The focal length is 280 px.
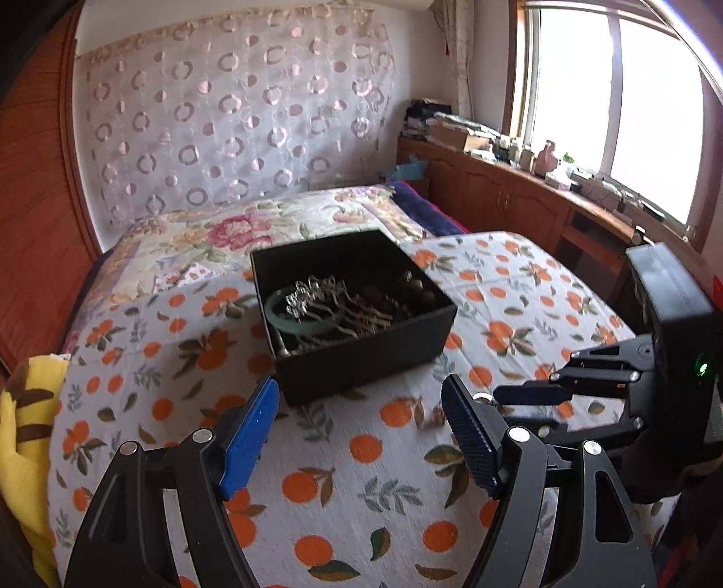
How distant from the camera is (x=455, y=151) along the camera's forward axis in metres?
1.511

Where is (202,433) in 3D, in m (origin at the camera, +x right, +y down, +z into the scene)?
(-0.049, 0.039, 0.070)

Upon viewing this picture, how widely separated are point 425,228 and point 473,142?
0.929m

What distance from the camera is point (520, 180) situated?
1167 millimetres

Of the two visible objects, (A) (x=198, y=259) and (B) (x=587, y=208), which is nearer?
(A) (x=198, y=259)

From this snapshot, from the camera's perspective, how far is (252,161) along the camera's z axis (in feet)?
5.504

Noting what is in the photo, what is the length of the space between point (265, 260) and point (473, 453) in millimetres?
221

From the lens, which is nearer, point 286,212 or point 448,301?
point 448,301

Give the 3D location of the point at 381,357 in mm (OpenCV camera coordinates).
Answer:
(13, 33, 184)

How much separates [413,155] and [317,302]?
207.6 centimetres

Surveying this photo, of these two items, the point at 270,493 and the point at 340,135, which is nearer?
the point at 270,493

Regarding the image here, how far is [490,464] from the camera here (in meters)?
0.064

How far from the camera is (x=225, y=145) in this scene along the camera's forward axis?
1512mm

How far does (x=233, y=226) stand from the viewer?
3.341ft

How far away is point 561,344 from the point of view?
0.237 metres

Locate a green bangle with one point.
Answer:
[289,316]

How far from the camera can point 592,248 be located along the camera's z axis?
0.906m

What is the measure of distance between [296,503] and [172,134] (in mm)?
2111
